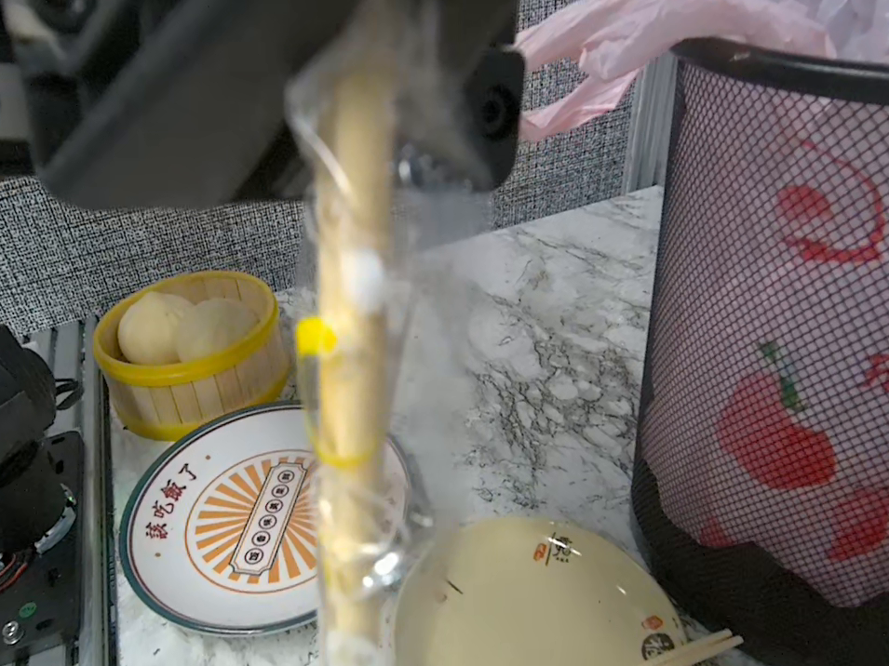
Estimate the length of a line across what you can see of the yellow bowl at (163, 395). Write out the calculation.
Actual size ≈ 15.0 cm
Opposite edges: (109, 384), (279, 315)
Size in pixels = sqrt((279 - 109)^2 + (384 - 315)^2) = 183 px
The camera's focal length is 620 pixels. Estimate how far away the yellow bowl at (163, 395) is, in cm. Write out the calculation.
Distance = focal length * actual size / size in pixels = 620 * 15.0 / 183 = 50.8 cm
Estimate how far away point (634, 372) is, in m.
0.539
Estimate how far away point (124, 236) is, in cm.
70.2
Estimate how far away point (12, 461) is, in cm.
41.3
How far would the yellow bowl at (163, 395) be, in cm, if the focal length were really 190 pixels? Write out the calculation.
Distance = focal length * actual size / size in pixels = 190 * 15.0 / 183 = 15.6 cm
